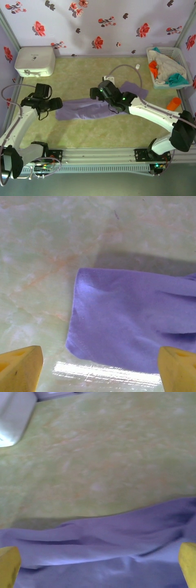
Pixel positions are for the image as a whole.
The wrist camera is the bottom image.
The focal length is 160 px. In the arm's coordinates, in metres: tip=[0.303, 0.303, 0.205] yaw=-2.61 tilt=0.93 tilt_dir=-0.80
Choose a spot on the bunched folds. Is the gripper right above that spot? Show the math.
Bunched folds: at (107, 535)
Where the gripper would land: (135, 562)
Gap right in the image ~ -0.041 m
Gap up in the image ~ 0.044 m
Image right, in the arm's axes = (cos(yaw), sin(yaw)) = (cos(-2.61), sin(-2.61)) = (-0.862, -0.507)
Image up, in the arm's axes = (-sin(yaw), cos(yaw)) = (0.507, -0.862)
Move = gap right * image right + gap up * image up = -0.041 * (-0.862, -0.507) + 0.044 * (0.507, -0.862) = (0.058, -0.017) m
Target = tip + move = (0.303, 0.303) + (0.058, -0.017) = (0.361, 0.286) m
Distance to move = sqrt(0.058**2 + (-0.017)**2) = 0.060 m
Lined up (within 0.02 m)? 0.060 >= 0.02, so no
